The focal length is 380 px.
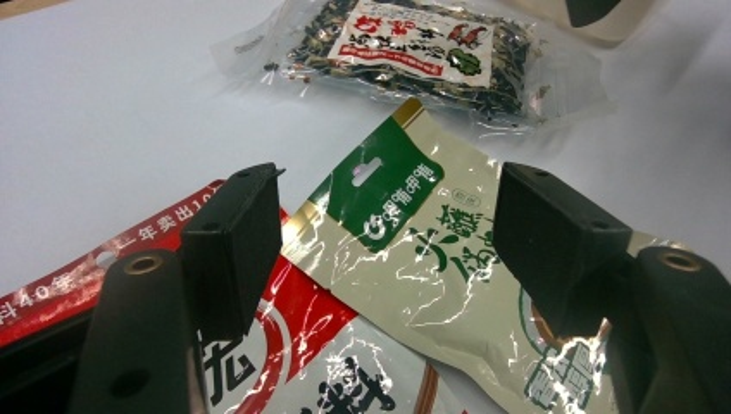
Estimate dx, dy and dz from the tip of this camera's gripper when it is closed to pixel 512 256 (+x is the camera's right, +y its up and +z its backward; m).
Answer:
(0.034, -0.018, 0.008)

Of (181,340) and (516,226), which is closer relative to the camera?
(181,340)

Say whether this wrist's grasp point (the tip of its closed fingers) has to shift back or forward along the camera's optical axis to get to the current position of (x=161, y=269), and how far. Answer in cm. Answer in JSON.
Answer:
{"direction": "back", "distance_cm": 3.5}

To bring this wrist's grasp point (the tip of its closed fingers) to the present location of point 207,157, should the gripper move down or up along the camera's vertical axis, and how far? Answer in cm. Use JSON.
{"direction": "up", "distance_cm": 2.6}

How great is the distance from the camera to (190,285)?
0.08m

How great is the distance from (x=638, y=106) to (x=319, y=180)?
0.26 m

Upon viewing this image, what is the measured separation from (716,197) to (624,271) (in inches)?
9.55

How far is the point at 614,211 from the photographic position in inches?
8.90

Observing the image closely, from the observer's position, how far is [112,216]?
198 mm

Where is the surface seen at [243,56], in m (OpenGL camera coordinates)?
(-0.091, 0.113, -0.279)

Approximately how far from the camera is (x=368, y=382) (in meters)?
0.15

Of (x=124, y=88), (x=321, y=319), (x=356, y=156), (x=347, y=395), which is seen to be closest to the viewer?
(x=347, y=395)

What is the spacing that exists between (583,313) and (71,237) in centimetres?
22.5

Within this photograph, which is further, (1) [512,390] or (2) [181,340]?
(1) [512,390]

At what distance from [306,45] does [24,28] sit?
224 mm

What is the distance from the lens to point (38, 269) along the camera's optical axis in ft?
0.58

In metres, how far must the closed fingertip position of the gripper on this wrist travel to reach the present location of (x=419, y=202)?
0.10

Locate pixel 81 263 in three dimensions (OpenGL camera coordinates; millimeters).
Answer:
(-123, -24, -161)

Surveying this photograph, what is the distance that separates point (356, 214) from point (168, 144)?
0.430 ft

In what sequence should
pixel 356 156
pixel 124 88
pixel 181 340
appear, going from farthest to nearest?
1. pixel 124 88
2. pixel 356 156
3. pixel 181 340

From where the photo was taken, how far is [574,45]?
1.092ft

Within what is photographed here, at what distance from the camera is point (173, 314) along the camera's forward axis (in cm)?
6.2

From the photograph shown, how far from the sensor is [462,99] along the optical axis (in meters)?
0.25

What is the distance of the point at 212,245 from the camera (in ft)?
0.25

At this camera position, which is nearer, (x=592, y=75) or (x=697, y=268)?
(x=697, y=268)

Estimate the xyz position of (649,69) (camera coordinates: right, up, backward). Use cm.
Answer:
(24.9, 12.1, -32.6)

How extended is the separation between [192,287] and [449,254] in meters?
0.14
